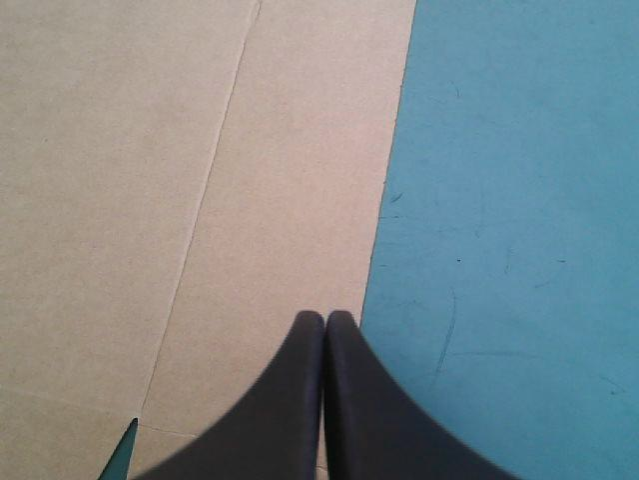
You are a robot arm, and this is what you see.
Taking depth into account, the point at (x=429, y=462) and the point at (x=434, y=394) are 7.6 inches apart.
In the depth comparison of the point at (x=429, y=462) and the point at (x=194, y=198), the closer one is the point at (x=429, y=462).
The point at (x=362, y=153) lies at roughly 11.0 inches from the camera.
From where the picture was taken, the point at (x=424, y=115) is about 11.1 inches away.
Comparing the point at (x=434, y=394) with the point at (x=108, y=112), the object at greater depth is the point at (x=108, y=112).
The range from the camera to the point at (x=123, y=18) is 12.5 inches.
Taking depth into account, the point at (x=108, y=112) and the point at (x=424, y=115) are 7.4 inches apart.
